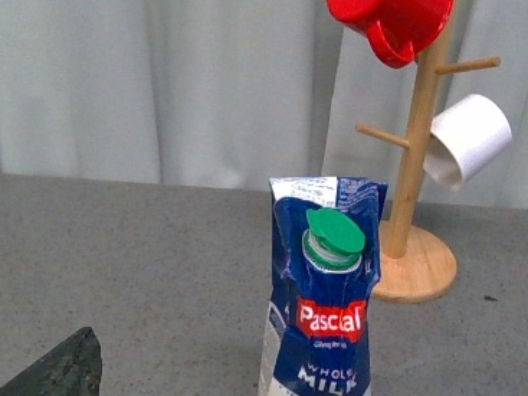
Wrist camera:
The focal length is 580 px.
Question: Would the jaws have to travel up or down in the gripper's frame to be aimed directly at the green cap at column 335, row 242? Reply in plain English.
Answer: For pointing at the green cap at column 335, row 242, the required vertical shift in gripper coordinates is down.

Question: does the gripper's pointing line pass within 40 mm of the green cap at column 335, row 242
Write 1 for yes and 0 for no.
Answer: 0

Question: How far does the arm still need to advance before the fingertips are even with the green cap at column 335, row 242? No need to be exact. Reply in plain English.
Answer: Ignoring sideways offset, the green cap at column 335, row 242 is ahead of the fingertips along the approach axis by 170 mm.

